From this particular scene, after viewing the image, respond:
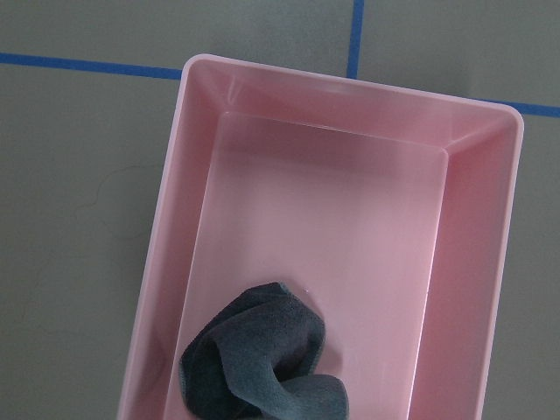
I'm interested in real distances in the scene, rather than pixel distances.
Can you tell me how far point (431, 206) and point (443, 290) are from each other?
0.080m

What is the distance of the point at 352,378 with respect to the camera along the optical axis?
1.235 feet

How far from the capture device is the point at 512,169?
28.5cm

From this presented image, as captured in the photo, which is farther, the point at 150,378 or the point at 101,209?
the point at 101,209

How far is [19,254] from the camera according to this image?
1.268 feet

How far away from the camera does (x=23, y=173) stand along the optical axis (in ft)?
1.279

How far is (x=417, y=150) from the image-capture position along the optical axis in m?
0.385

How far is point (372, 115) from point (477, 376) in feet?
0.695

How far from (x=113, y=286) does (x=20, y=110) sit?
0.194 meters

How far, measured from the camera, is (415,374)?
37.5cm

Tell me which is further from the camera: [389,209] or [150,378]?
[389,209]

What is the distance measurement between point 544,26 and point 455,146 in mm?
159

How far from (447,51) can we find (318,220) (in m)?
0.207

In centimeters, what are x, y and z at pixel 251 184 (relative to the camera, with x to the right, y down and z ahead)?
(-2.8, -2.3, 38.5)

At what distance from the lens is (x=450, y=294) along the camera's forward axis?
0.339m

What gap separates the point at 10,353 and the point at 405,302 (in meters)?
0.377

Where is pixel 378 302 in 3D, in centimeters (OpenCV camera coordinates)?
(9.1, 8.8, 37.9)

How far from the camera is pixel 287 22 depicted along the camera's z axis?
394mm

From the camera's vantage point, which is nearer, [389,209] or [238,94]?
[238,94]

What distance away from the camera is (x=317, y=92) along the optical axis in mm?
312

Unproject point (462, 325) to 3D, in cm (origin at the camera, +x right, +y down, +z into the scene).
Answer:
(14.0, 9.1, 31.2)
